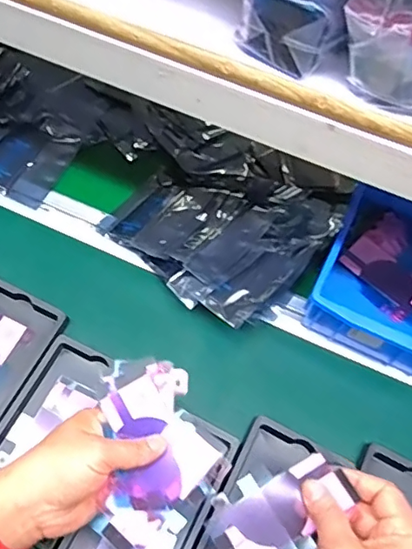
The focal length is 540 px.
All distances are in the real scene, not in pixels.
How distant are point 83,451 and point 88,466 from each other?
0.035 feet

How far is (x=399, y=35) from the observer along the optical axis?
1.016 feet

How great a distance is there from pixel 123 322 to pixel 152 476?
17.4 cm

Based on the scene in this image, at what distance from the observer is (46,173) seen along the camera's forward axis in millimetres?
576

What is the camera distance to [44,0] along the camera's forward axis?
0.377 m

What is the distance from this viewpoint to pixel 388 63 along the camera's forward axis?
324mm

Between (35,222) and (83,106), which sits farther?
(83,106)

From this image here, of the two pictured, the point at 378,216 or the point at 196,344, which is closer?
the point at 196,344

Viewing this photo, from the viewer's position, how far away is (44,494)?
0.331 m

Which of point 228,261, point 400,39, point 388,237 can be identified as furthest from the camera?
point 388,237

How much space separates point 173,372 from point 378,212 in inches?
12.26

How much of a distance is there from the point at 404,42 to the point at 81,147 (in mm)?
377

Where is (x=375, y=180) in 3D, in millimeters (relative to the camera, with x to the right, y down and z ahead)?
(120, -66, 402)

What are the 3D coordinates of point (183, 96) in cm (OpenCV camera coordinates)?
(-1.7, -12.8, 39.6)

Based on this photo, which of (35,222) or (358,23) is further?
(35,222)

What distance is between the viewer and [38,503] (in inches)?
13.02

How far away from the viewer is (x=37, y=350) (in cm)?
46.9

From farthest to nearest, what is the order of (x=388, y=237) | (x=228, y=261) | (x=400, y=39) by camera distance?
(x=388, y=237) → (x=228, y=261) → (x=400, y=39)

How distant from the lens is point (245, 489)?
381mm

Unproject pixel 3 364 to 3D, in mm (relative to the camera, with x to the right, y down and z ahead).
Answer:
(-185, 82, 472)

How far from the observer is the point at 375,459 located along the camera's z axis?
46.5 centimetres

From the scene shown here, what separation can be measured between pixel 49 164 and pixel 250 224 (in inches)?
9.09

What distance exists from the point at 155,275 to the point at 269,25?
26.4 centimetres
